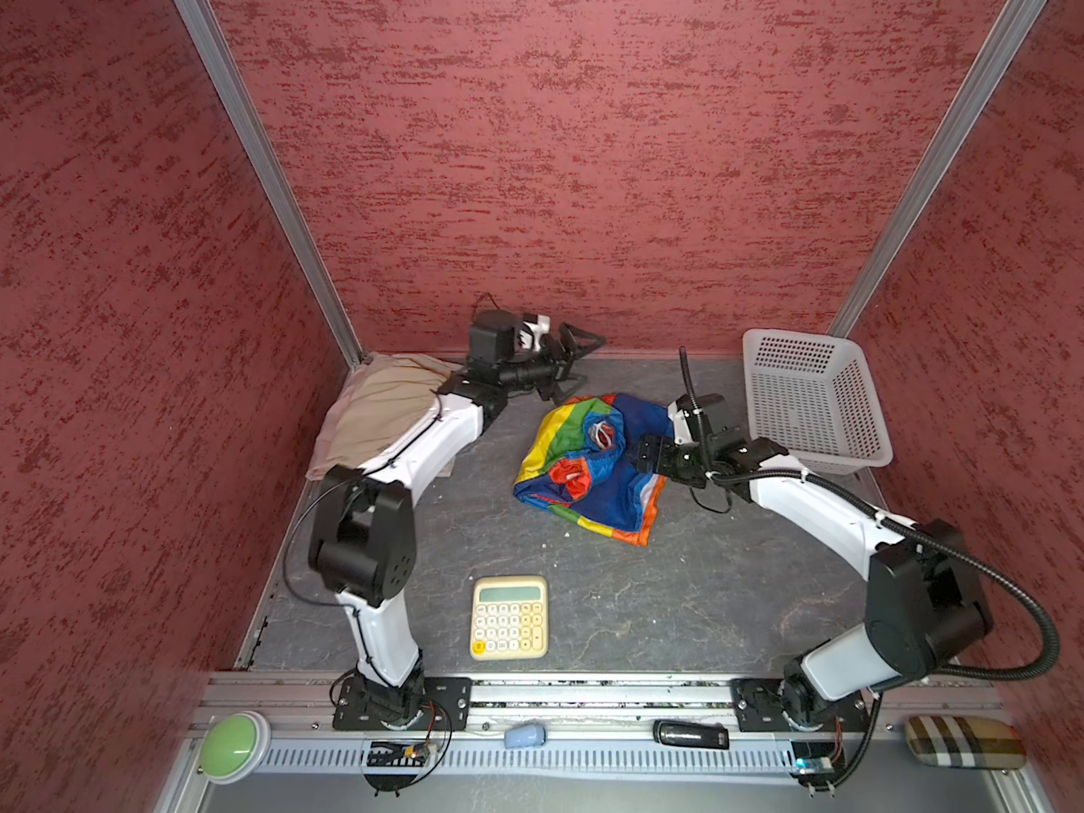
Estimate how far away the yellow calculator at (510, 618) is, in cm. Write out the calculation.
Real size: about 12.9 cm
Edges: (471, 618), (548, 618)
Apparent size = 548 - 471 = 77 px
Focal length: about 490 px
Distance = focal length * real size / apparent size = 490 * 12.9 / 77 = 82.1 cm
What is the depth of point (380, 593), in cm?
49.3
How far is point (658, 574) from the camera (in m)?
0.892
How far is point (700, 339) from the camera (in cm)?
124.7
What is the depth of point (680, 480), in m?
0.810
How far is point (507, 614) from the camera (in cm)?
81.9
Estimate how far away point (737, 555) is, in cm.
91.9
